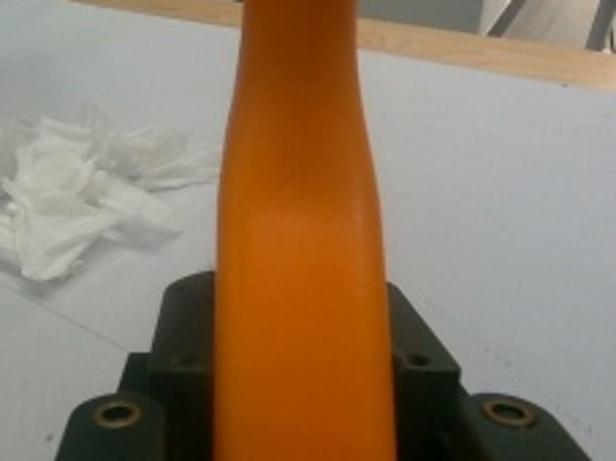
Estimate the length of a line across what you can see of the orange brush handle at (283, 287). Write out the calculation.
Physical span ≈ 2.2 cm
Edges: (218, 287), (383, 287)
Apparent span = 383 - 218 = 165 px
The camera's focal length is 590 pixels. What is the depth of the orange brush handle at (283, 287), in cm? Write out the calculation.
Depth = focal length * physical span / apparent span = 590 * 2.2 / 165 = 7.9 cm
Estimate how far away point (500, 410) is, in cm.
7.3
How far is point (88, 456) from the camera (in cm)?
6.5
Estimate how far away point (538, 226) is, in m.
0.277
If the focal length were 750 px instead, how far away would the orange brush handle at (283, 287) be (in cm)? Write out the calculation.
Depth = focal length * physical span / apparent span = 750 * 2.2 / 165 = 10.0 cm
